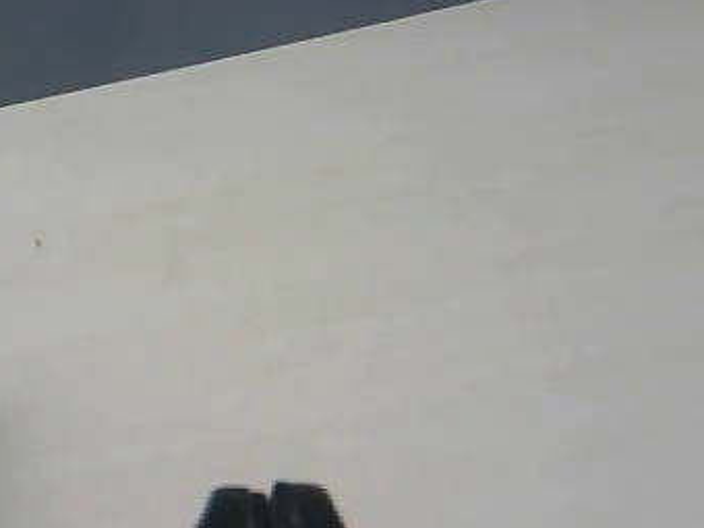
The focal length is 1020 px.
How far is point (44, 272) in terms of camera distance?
0.49m

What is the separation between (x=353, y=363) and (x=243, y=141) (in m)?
0.20

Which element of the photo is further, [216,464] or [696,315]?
[696,315]

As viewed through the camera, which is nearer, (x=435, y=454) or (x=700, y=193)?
(x=435, y=454)

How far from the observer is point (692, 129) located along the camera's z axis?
0.52 meters

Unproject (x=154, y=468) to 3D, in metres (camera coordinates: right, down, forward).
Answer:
(-0.074, 0.076, 0.374)

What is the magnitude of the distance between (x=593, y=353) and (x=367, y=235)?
129 mm

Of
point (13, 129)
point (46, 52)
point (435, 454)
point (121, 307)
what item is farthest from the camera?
point (46, 52)

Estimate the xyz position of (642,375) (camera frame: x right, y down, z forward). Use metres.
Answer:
(0.106, 0.041, 0.385)

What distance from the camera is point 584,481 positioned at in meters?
0.35

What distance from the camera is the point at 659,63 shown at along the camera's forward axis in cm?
58.0

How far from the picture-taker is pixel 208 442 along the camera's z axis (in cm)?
38.2

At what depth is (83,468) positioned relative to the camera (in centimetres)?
37.8

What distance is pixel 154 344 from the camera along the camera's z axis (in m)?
0.43

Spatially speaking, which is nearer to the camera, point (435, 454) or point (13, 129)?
point (435, 454)

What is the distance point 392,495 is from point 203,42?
2.259 feet

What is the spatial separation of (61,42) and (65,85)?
1.65 inches

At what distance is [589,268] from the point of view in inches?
17.31

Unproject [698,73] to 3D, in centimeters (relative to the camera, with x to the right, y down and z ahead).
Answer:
(18.3, -10.1, 56.5)

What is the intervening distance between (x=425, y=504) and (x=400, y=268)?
13.6cm

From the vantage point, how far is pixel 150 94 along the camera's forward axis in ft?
2.09

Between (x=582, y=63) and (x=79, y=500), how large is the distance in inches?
14.90

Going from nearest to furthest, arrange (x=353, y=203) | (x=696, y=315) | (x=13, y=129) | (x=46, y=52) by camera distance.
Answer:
(x=696, y=315)
(x=353, y=203)
(x=13, y=129)
(x=46, y=52)
